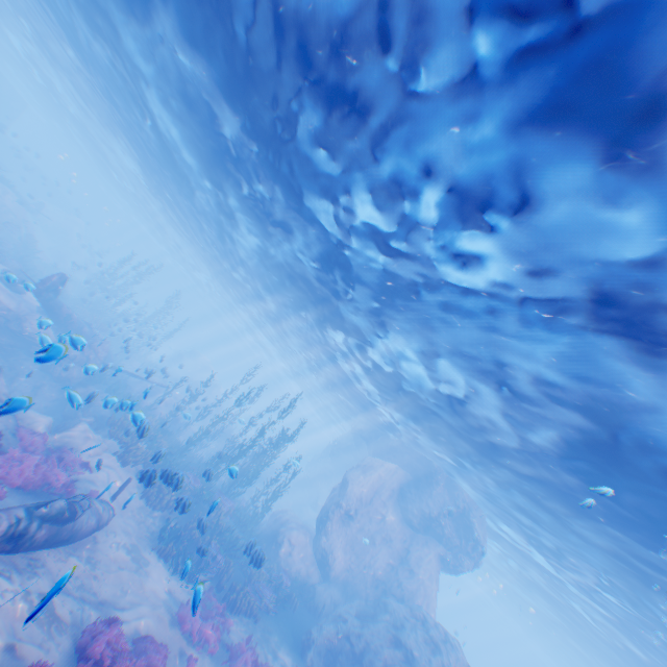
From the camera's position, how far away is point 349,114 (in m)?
8.33

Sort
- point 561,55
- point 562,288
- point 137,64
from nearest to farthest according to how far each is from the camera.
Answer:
point 561,55 → point 562,288 → point 137,64

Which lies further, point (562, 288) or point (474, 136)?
point (562, 288)

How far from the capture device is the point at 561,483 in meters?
13.2

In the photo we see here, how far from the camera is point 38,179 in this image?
48469 millimetres

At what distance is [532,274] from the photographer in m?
7.64

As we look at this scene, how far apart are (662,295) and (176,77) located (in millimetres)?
17357

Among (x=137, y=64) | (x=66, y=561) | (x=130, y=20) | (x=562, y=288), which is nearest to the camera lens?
(x=562, y=288)

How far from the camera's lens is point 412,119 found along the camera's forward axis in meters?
7.18

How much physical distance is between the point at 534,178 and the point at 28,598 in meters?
13.0

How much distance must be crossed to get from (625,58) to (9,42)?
53.9 meters

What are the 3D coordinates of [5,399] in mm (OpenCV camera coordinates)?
(-11210, 2263, 11406)

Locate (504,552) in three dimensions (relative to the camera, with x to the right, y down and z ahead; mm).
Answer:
(14482, 18532, 28172)

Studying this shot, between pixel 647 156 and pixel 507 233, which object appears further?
pixel 507 233

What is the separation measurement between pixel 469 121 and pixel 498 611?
289ft

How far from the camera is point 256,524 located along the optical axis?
19.9 metres

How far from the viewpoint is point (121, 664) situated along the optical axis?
7059mm

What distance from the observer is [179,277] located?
78125 mm

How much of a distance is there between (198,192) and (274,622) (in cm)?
2387

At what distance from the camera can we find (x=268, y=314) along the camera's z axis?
3231 cm

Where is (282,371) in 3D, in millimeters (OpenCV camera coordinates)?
(-8426, 6341, 55594)

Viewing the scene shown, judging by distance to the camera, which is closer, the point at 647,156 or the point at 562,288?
the point at 647,156

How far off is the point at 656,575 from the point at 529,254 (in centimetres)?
1460
